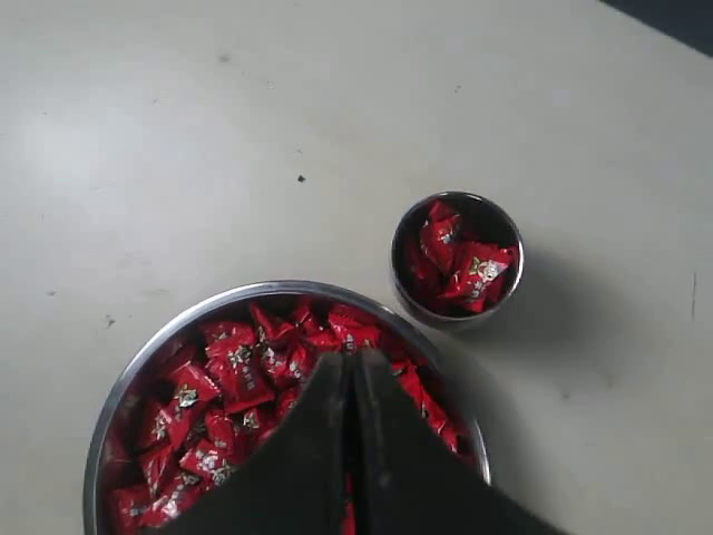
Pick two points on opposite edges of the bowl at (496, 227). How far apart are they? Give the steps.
True size ~ 6.5 cm
Edges: (391, 260), (523, 260)
Size in pixels = 523 - 391 = 132 px
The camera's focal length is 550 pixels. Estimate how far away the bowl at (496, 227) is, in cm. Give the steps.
Depth = focal length * true size / size in pixels = 550 * 6.5 / 132 = 27.1 cm
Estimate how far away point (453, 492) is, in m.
0.07
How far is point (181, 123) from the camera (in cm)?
39.9
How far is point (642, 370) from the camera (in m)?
0.32
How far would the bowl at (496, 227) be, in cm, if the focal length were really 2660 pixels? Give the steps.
Depth = focal length * true size / size in pixels = 2660 * 6.5 / 132 = 131.0 cm
